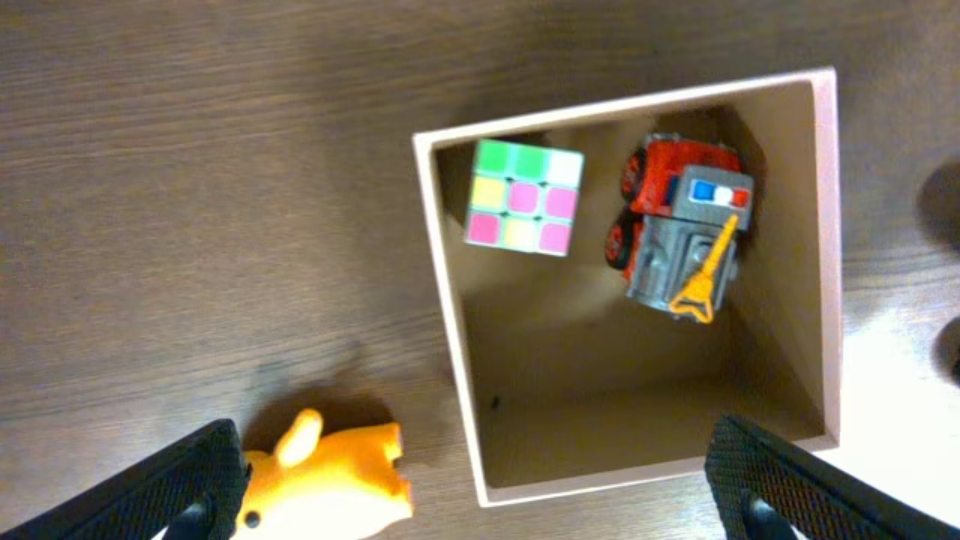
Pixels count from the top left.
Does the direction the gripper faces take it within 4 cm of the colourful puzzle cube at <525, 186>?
yes
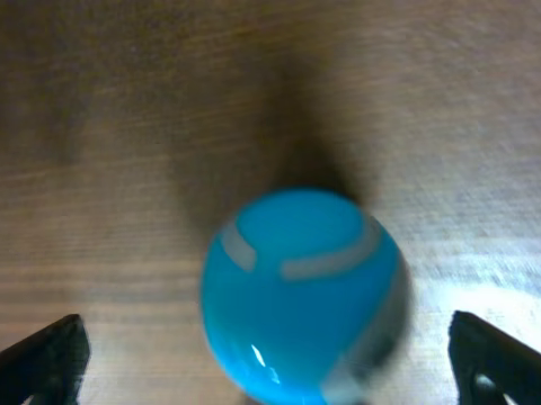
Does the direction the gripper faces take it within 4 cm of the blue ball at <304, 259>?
yes
